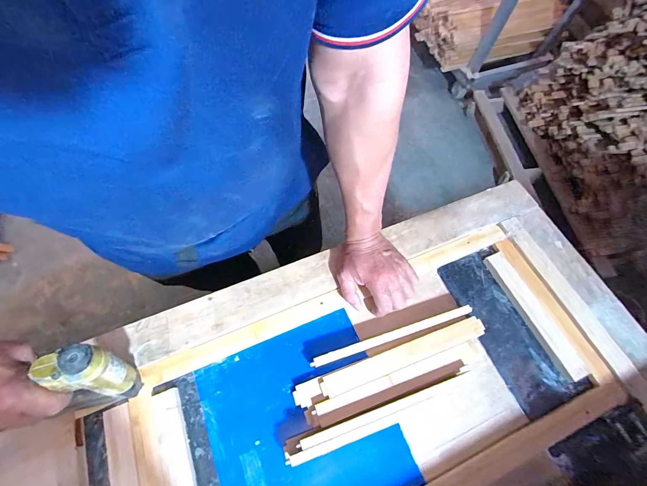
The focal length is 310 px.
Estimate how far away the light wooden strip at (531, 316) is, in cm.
49.6
